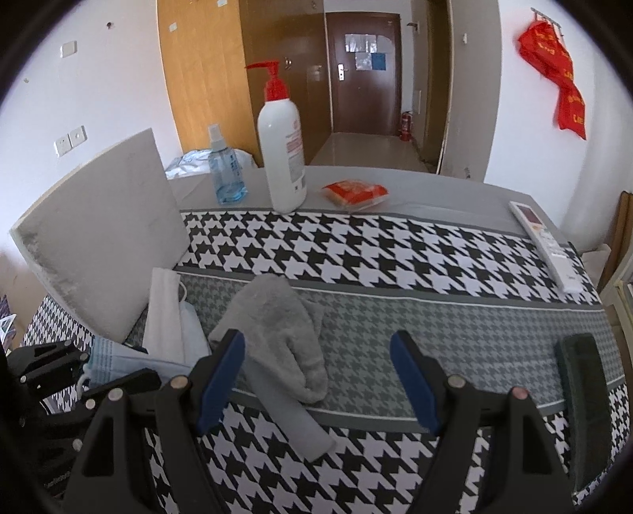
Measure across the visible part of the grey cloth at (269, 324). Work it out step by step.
Actual size ≈ 7.7 cm
Endpoints: (232, 299), (323, 361)
Size in the image = sqrt((323 - 232)^2 + (361 - 299)^2) = 110 px
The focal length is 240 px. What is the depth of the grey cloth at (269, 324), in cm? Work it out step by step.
Depth = focal length * actual size / size in the image = 240 * 7.7 / 110 = 16.8 cm
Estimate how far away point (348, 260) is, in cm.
24.4
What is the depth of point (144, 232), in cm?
20.1
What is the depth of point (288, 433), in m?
0.127
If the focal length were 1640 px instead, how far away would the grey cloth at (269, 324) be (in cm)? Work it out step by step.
Depth = focal length * actual size / size in the image = 1640 * 7.7 / 110 = 114.8 cm
